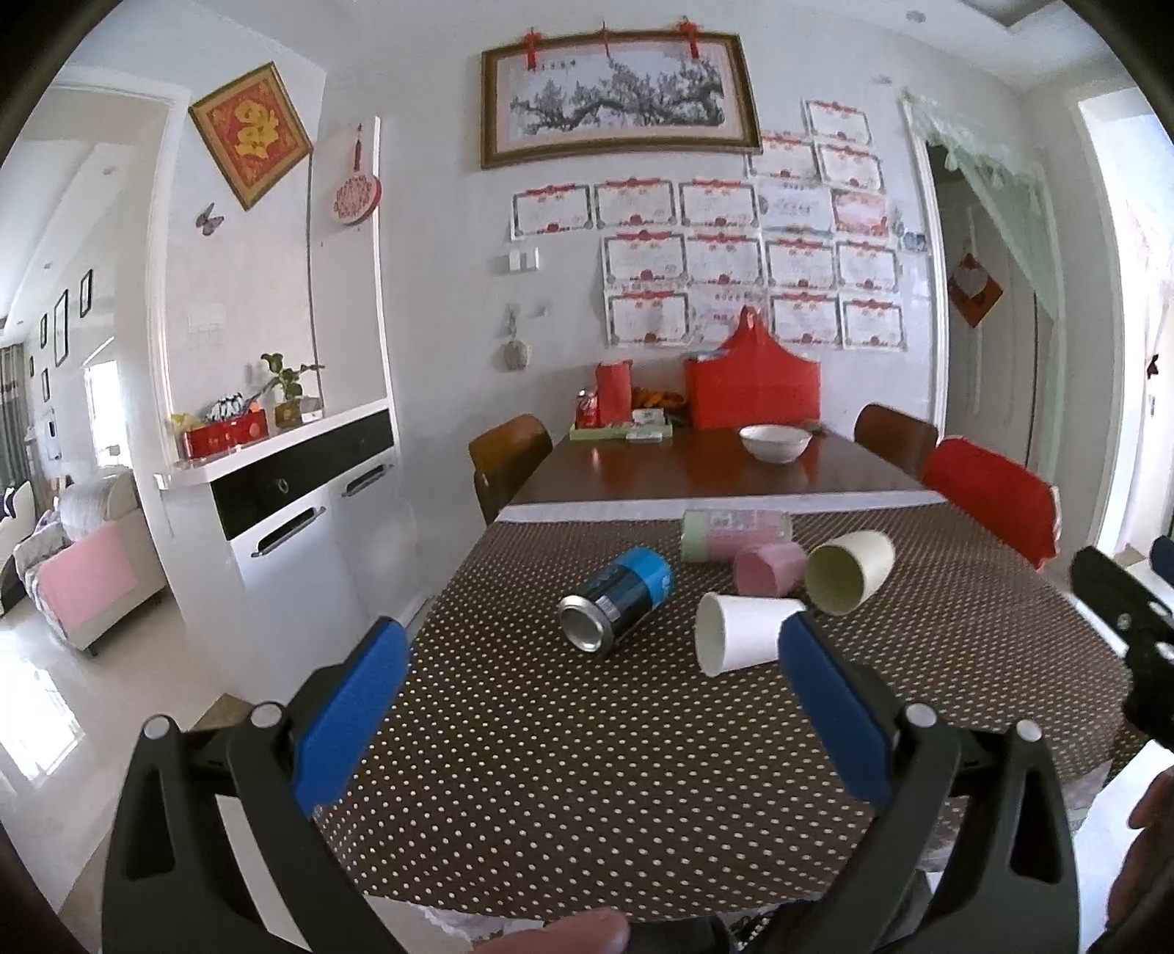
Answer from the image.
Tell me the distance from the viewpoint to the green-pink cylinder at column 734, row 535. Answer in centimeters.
51.3cm
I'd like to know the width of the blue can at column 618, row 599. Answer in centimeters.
6.3cm
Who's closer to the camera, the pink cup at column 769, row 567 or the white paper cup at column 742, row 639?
the white paper cup
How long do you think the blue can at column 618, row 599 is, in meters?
0.127m
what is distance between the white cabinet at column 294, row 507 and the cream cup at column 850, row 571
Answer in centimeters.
126.1cm
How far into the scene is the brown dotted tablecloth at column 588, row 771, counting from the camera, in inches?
11.0in
